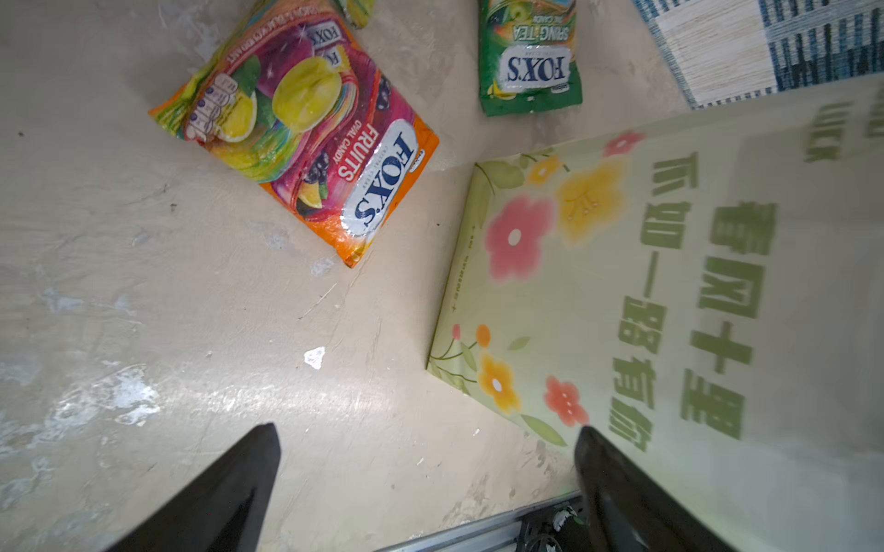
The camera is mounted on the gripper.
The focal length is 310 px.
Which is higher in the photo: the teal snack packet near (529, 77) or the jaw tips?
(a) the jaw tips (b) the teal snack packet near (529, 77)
b
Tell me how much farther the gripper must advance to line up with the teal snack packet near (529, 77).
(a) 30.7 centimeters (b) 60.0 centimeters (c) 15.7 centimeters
a
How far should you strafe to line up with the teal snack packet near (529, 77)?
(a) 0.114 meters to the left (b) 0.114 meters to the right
b
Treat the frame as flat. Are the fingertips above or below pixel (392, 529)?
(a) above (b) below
a
